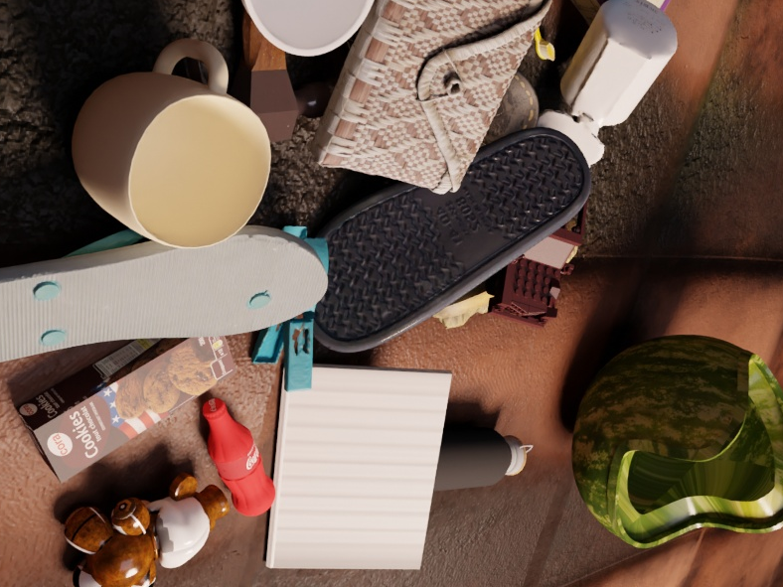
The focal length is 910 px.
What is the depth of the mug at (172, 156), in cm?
55.7
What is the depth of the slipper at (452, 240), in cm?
76.7
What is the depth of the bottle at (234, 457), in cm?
73.5
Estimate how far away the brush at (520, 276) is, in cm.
88.0
